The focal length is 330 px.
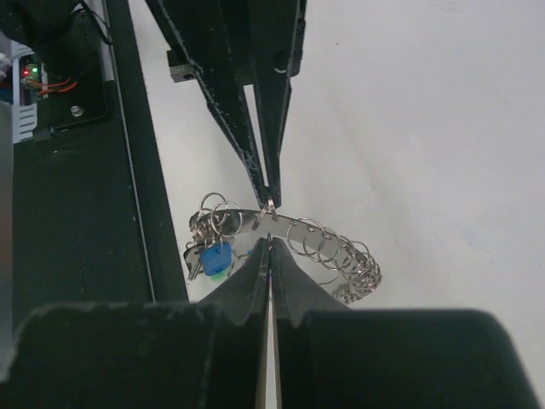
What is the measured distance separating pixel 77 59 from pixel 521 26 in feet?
2.041

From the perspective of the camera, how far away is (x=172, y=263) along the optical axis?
34.4 centimetres

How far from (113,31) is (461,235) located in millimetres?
535

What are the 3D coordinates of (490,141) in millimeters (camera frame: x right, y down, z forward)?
(269, -84, 408)

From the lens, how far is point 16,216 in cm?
35.7

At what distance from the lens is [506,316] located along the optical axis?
12.81 inches

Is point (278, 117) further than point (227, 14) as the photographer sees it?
Yes

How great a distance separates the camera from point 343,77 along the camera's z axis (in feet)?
1.458

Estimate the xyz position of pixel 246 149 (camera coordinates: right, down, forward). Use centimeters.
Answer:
(-1.4, -3.0, 17.0)

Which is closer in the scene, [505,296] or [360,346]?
[360,346]

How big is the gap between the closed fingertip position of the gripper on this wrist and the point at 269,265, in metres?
0.035

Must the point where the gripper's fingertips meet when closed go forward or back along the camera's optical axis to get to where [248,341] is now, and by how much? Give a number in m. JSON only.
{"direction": "back", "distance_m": 0.104}

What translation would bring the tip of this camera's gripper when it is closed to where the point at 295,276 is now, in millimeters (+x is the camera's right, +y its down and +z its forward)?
(8, 3, -49)

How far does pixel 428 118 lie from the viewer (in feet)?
1.378

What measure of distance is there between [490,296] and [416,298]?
77 mm

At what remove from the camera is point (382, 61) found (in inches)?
18.00

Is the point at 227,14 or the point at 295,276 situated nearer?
the point at 295,276

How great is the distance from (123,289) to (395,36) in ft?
1.598

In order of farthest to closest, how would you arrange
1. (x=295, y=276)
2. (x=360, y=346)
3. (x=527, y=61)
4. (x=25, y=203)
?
1. (x=527, y=61)
2. (x=25, y=203)
3. (x=295, y=276)
4. (x=360, y=346)

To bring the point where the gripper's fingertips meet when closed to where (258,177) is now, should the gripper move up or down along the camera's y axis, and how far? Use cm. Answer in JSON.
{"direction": "up", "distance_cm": 3.4}

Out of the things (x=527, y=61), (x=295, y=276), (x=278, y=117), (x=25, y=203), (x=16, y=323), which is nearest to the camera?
(x=295, y=276)

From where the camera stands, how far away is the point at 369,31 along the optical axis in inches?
18.92

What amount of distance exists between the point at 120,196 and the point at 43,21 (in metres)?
0.192

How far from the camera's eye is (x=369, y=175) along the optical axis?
386mm

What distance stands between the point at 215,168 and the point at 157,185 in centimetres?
6.8

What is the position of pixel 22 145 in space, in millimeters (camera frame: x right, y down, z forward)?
(-299, -76, 392)

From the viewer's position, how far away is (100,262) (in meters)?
0.339
